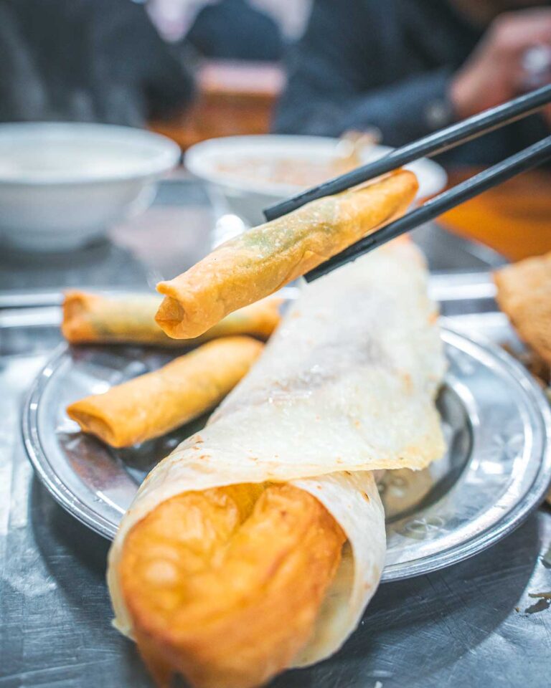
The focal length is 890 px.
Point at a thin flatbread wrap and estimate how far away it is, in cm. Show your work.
Pixel: (323, 423)
Endpoints: (130, 635), (417, 254)
Apparent size = sqrt((417 - 130)^2 + (635 - 254)^2) = 477 px
Actual size ≈ 16.1 cm
Depth = focal length * actual size / apparent size = 890 * 16.1 / 477 = 30.0 cm
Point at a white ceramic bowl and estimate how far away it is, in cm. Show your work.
Pixel: (281, 150)
Endpoints: (189, 169), (443, 169)
Apparent size = 443 - 189 = 254 px
Actual size ≈ 14.8 cm
Depth = focal length * actual size / apparent size = 890 * 14.8 / 254 = 51.9 cm
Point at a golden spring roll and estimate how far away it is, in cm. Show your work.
Pixel: (278, 254)
Endpoints: (156, 318), (416, 178)
Apparent size = sqrt((416 - 156)^2 + (318 - 178)^2) = 295 px
Actual size ≈ 9.0 cm
Depth = focal length * actual size / apparent size = 890 * 9.0 / 295 = 27.2 cm
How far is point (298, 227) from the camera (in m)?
0.277
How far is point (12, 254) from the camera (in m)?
0.495
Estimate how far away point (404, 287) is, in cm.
37.5
